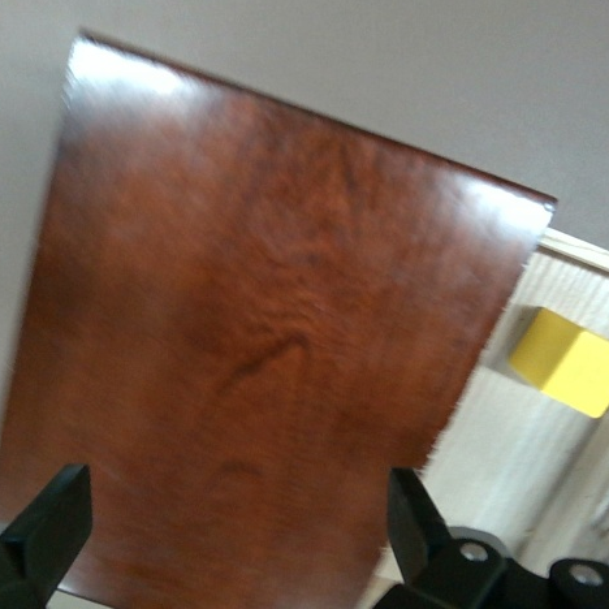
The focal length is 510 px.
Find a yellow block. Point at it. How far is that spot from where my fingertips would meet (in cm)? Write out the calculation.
Where the fingertips would meet: pixel (239, 492), depth: about 16.4 cm
Yellow block: pixel (577, 367), depth: about 32.5 cm
Forward = object depth - fingertip depth = 32.5 - 16.4 = 16.1 cm
Right of the fingertips: about 20.9 cm
Down from the fingertips: about -2.0 cm
Straight-line distance = sqrt(forward^2 + right^2 + down^2) = sqrt(16.1^2 + 20.9^2 + (-2.0)^2) = 26.5 cm
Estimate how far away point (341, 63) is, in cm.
44.2
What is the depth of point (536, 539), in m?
0.413
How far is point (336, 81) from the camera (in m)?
0.446
